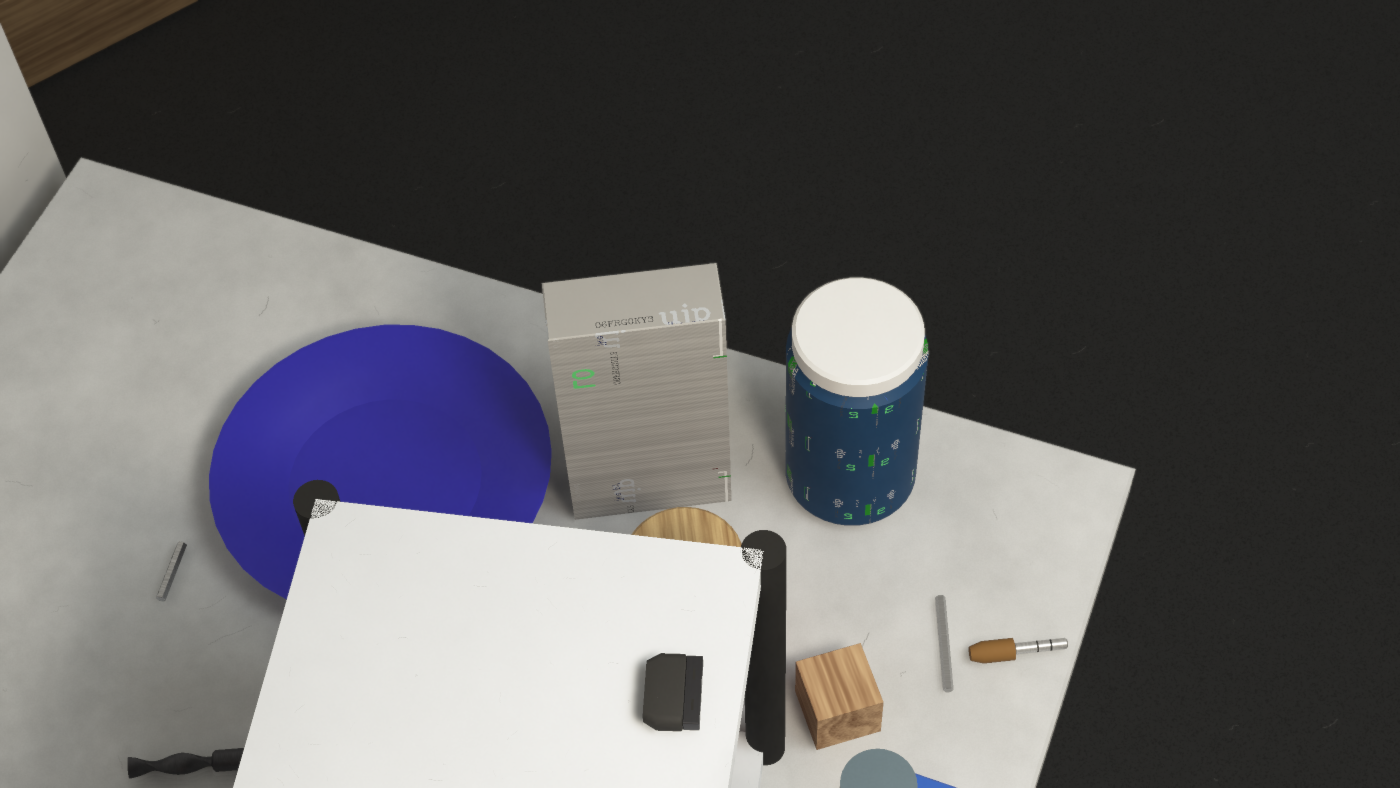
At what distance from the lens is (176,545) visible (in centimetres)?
125.3

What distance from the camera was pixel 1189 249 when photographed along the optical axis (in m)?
2.19

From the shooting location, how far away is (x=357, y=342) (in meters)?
1.31

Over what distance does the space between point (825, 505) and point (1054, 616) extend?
143 millimetres

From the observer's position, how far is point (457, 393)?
4.263 feet

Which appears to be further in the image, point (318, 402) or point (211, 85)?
point (211, 85)

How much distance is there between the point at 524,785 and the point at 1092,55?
1.59 meters

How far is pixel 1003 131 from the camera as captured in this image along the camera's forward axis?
2.29 m

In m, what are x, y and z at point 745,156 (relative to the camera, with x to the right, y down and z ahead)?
(0.048, -0.250, 2.277)

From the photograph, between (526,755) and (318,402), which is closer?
(526,755)

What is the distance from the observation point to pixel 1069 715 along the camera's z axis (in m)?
1.91

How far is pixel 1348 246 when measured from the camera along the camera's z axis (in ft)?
7.18

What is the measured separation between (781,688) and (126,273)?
0.54 m

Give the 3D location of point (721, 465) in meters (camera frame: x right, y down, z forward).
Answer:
(0.012, 0.041, 1.228)

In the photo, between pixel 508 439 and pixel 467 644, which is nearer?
pixel 467 644

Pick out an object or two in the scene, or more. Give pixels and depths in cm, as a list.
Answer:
- plug (673, 692): 94.5 cm

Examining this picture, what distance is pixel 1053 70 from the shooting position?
2.33 m

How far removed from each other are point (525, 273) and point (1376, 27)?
967 mm
